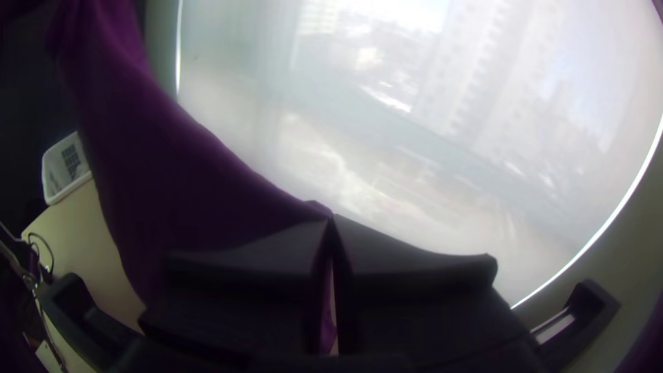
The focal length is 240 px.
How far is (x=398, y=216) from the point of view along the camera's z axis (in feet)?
2.432

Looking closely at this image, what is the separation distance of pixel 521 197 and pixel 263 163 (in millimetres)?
934

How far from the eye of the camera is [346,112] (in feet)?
2.253

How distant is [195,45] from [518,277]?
160.4 centimetres

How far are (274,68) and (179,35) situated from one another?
2.090 feet

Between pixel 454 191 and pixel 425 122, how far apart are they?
22.0cm

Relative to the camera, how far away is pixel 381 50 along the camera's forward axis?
21.65 inches

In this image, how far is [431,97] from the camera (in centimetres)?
54.7

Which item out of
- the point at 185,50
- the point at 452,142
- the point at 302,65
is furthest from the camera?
the point at 185,50

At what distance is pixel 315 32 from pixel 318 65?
0.330 feet

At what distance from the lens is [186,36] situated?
835 mm

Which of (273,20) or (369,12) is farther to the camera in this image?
(273,20)

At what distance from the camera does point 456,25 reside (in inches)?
16.83

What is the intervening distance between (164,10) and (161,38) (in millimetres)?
175

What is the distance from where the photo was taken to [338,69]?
0.635 meters

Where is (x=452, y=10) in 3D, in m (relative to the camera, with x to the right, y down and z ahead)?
(0.274, -0.337, 0.412)

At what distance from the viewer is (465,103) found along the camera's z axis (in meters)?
0.508

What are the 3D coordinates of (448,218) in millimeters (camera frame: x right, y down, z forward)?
(358, 186, 653)

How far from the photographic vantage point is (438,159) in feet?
1.996

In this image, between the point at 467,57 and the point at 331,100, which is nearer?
the point at 467,57

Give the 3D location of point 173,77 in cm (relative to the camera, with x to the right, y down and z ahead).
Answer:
(-86.1, -43.6, 101.9)

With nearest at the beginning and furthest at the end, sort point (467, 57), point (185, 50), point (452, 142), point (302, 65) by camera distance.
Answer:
point (467, 57)
point (452, 142)
point (302, 65)
point (185, 50)
